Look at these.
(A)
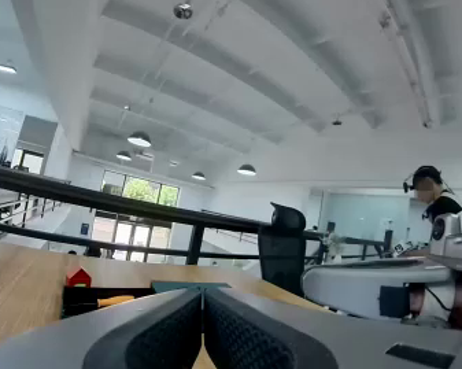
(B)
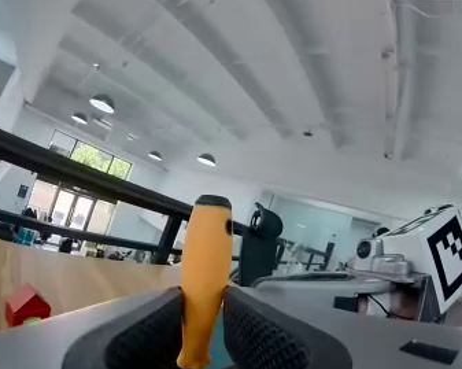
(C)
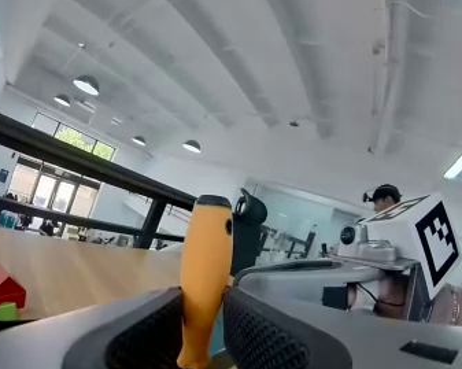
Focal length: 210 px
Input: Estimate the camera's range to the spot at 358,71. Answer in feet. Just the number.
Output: 9.6
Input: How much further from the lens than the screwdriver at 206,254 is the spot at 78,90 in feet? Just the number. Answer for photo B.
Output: 14.6
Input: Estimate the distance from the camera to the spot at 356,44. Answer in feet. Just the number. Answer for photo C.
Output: 8.2
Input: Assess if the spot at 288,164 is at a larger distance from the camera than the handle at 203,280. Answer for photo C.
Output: yes
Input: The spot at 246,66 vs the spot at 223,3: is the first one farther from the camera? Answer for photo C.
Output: yes
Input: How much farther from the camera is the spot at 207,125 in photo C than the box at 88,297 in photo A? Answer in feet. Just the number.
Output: 19.0
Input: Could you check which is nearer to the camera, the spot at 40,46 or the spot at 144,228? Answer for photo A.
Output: spot at 40,46
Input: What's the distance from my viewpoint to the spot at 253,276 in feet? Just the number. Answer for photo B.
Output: 3.3
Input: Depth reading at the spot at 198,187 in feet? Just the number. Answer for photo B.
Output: 20.6
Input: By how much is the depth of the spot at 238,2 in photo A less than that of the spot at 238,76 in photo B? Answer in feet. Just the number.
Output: 4.6
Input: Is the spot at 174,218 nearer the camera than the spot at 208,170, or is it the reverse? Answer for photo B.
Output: spot at 174,218
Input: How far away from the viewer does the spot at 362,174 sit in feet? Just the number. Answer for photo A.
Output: 15.1
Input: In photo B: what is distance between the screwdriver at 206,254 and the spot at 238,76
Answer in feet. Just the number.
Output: 13.7
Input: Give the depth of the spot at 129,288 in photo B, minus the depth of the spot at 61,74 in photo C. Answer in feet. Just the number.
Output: -11.9
